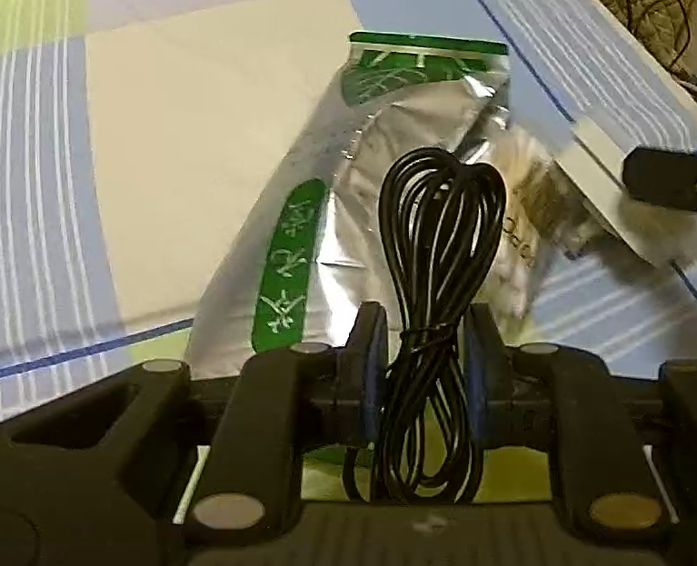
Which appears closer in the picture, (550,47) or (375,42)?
(375,42)

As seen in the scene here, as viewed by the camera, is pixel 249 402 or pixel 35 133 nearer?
pixel 249 402

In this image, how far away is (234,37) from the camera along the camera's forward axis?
326 mm

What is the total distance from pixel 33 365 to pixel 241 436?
18.3cm

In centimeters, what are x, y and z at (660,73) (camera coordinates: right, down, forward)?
(17.7, -11.5, 34.3)

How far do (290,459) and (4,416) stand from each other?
7.42 inches

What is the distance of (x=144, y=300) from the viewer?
0.250 meters

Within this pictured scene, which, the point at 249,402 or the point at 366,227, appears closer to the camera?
the point at 249,402

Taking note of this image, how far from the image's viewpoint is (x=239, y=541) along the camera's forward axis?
0.063m

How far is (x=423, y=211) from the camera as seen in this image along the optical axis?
162mm

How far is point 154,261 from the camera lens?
0.848 feet

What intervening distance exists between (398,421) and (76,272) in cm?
16.7

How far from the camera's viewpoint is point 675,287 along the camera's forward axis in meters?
0.271

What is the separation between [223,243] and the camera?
0.266 metres

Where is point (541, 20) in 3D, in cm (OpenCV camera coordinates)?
(10.9, -14.9, 35.6)

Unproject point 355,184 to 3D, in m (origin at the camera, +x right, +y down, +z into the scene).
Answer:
(0.002, -0.034, 0.232)

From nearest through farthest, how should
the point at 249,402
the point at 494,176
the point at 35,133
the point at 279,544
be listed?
the point at 279,544 < the point at 249,402 < the point at 494,176 < the point at 35,133

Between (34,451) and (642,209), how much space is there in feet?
0.729

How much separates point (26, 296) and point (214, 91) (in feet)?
0.427

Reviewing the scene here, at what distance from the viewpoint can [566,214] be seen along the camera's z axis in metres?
0.255

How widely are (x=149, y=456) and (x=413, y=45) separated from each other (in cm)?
24.7

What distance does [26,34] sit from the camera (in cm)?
31.5

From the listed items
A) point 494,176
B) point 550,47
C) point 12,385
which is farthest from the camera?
point 550,47
